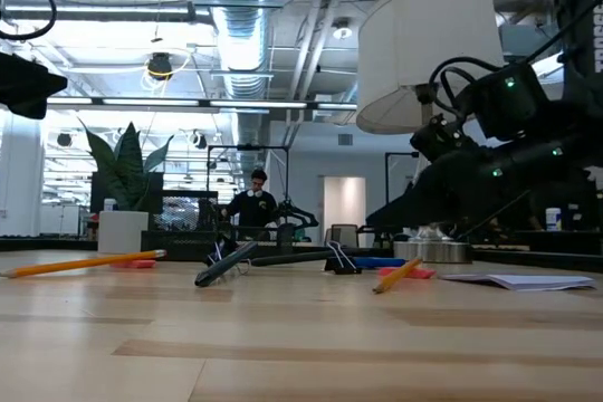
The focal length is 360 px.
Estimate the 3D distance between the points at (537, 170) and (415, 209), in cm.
12.5
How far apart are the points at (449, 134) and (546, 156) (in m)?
0.10
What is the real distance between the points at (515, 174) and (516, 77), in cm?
10.4
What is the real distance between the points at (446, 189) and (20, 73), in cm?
42.7
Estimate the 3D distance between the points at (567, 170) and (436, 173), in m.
0.12
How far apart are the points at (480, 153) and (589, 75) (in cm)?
13.4
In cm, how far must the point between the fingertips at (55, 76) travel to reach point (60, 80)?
1.5
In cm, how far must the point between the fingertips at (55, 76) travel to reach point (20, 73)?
3.1
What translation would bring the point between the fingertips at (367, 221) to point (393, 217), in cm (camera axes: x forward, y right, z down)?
-3.6, 1.6, -0.7
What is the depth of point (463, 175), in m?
0.33
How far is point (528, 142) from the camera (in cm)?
37.9
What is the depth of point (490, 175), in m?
0.38
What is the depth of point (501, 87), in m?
0.38
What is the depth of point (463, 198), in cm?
32.3
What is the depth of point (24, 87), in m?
0.39
